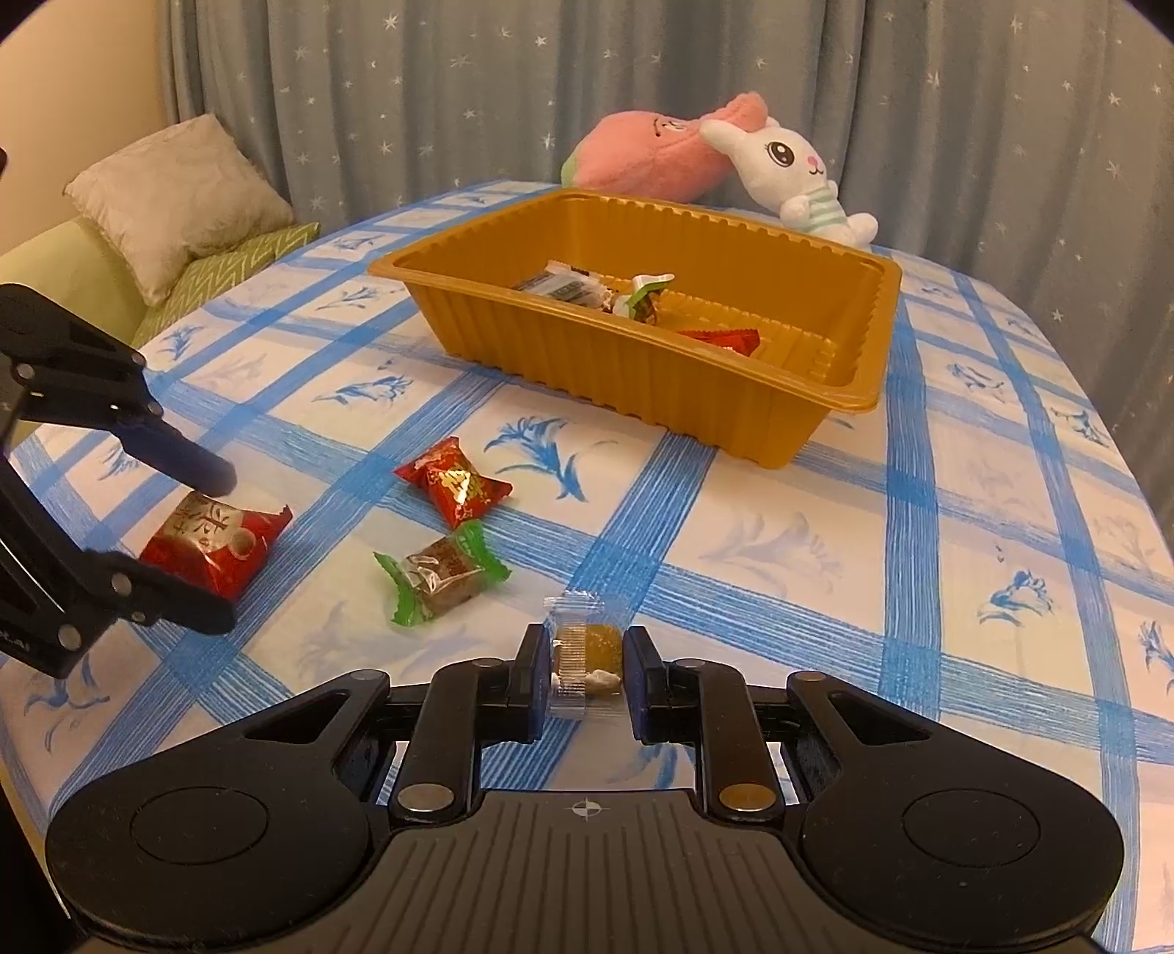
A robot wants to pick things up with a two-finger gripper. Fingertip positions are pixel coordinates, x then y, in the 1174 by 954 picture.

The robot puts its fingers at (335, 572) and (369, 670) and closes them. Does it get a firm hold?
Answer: No

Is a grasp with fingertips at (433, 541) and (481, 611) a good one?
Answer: Yes

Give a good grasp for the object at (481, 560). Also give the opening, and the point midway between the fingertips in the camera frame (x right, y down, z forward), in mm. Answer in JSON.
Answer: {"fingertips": [[426, 534], [470, 626]], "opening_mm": 47, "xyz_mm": [-50, 25, 192]}

